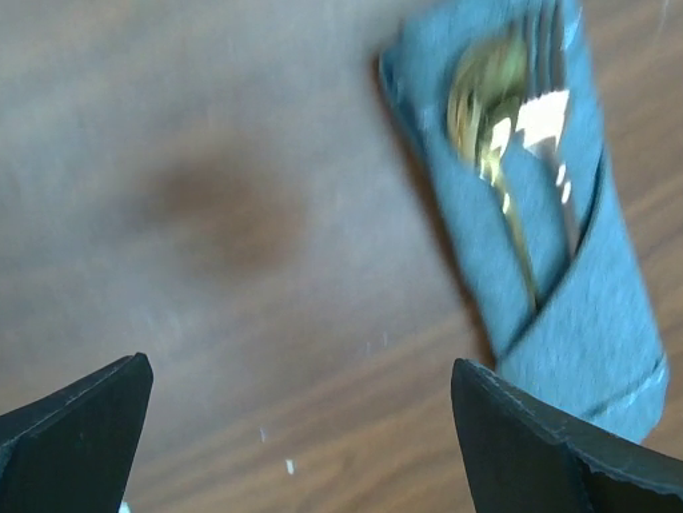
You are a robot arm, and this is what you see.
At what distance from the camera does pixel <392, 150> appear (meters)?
The camera is 0.241 m from pixel <392, 150>.
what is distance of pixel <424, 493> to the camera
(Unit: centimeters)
Close to 29.9 cm.
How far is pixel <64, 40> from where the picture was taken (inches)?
The camera is 7.8 in from pixel <64, 40>.
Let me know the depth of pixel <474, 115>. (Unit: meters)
I'd estimate 0.209 m.
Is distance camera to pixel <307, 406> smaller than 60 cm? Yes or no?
yes
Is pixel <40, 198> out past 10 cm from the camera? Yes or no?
yes
